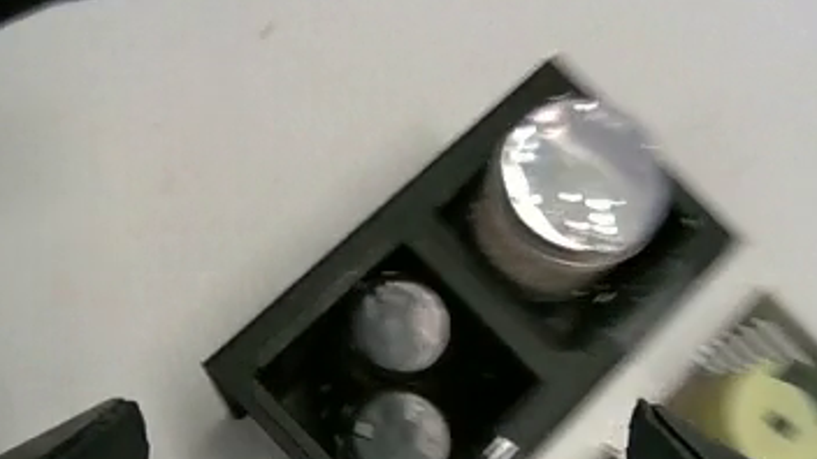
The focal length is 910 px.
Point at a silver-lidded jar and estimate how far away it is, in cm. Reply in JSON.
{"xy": [574, 198], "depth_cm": 30.7}
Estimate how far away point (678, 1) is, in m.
0.54
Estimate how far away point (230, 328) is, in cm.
45.8
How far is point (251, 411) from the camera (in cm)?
31.9
